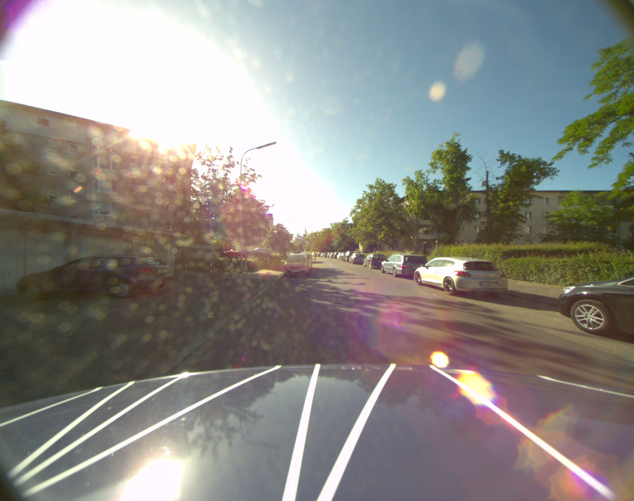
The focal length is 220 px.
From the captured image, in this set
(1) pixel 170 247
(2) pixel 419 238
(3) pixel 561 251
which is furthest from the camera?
(2) pixel 419 238

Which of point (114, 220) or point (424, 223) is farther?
point (424, 223)

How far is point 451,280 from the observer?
7718 millimetres

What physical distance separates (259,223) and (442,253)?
884 inches

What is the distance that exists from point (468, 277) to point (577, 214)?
3519 centimetres

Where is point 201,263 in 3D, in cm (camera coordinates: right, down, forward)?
(-899, 80, 1719)

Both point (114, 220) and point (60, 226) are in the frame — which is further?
point (114, 220)

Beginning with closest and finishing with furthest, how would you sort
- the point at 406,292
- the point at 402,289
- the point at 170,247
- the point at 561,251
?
the point at 406,292
the point at 402,289
the point at 561,251
the point at 170,247

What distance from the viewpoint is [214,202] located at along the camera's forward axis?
19.3m

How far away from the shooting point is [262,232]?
31.0 m

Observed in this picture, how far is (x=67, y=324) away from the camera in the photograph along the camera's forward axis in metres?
5.04

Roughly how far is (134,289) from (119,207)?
89.0 feet

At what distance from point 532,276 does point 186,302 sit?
14.4 metres

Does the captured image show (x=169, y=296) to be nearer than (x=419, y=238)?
Yes

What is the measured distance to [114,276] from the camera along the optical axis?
7047mm

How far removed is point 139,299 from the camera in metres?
7.67

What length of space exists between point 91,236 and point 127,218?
2170 centimetres

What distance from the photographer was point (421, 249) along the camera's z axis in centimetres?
4288

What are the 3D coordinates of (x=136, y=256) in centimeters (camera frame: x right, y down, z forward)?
(-1022, 17, 1249)

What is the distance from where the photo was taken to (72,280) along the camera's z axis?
6.97 metres

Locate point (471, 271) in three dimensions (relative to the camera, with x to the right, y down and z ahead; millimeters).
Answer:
(5085, 599, 7363)

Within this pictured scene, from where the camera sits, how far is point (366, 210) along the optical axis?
157 feet

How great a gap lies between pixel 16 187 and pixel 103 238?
18.0m
